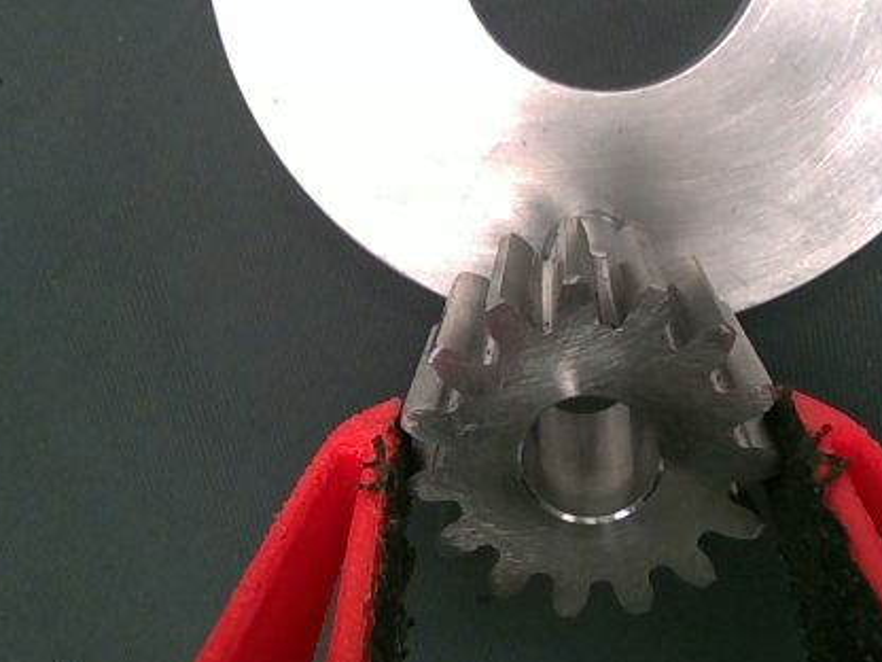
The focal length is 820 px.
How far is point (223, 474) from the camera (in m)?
0.162
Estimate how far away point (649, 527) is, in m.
0.091
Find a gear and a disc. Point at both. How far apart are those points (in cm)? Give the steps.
Gear: at (590, 357), depth ≈ 8.3 cm
Disc: at (766, 160), depth ≈ 13.8 cm
Gap across the image ≈ 4.3 cm
Depth gap = 13.8 - 8.3 = 5.5 cm
Distance = √(gap across the image² + depth gap²) = √(4.3² + 5.5²) = 7.0 cm
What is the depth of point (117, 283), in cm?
15.4
